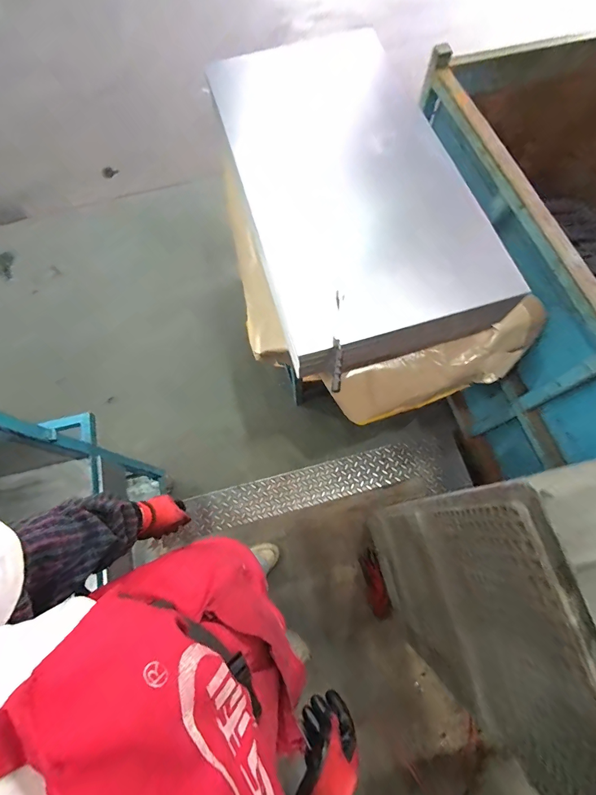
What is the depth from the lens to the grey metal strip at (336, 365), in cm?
85.1
